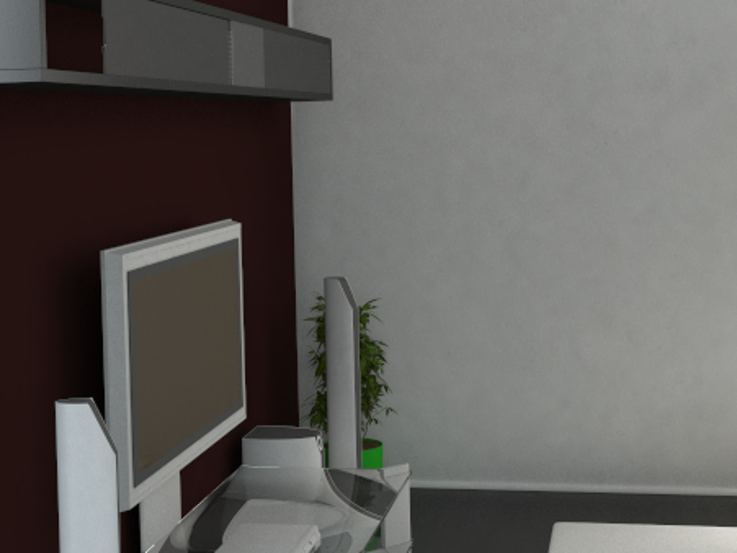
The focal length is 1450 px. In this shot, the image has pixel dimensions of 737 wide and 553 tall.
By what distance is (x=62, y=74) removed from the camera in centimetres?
361

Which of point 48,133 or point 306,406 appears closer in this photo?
point 48,133

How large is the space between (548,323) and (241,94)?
2.61 metres

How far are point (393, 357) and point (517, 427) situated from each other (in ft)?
2.36

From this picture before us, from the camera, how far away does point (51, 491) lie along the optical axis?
14.3 feet

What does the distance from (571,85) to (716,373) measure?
1583 mm

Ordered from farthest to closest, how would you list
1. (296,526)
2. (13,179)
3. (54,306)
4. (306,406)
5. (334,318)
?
(306,406) > (334,318) > (296,526) > (54,306) > (13,179)

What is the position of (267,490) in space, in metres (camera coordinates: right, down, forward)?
(-0.40, 0.84, 5.79)

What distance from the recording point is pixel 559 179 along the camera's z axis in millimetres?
7257

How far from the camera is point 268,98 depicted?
6.21 metres

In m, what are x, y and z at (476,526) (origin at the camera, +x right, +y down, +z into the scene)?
(0.49, 1.14, 6.80)

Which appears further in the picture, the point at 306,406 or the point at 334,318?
the point at 306,406

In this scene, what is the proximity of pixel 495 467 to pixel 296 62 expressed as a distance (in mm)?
2449

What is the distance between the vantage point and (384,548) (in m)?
5.98

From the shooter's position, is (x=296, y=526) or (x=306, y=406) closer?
(x=296, y=526)

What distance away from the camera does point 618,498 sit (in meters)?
7.24

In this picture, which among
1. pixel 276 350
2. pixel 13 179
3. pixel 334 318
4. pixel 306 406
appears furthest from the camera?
pixel 306 406

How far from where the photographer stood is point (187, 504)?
5.69 m

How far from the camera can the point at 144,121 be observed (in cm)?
517

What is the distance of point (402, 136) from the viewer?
7369 mm

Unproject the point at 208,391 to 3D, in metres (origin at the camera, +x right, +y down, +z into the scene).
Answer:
(-0.58, 0.41, 5.28)

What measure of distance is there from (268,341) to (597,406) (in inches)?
66.7

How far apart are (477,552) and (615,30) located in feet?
8.60
